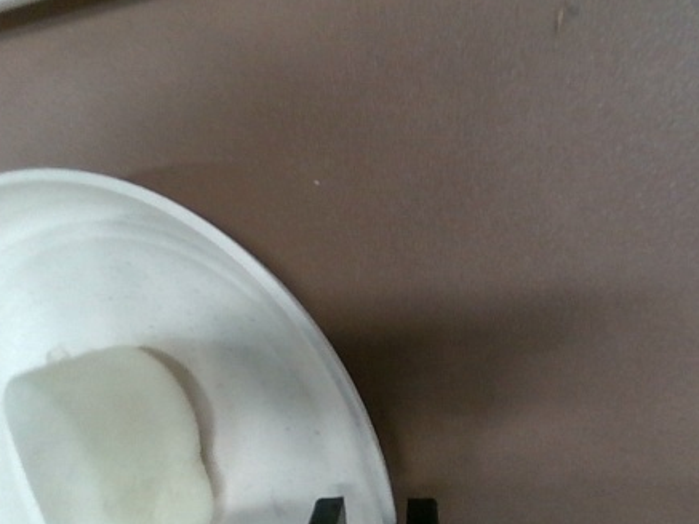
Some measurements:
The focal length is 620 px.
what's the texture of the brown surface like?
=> It looks finely grained, with a few tiny specks on it.
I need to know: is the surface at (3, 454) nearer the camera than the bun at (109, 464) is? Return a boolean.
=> false
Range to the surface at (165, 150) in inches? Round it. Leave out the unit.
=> 7
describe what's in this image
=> A pale, rounded piece of what looks like food sits on a white round plate on a brown surface, with two dark gripper tips at the bottom edge.
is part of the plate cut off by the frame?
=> Yes, it runs off the left and bottom edges.
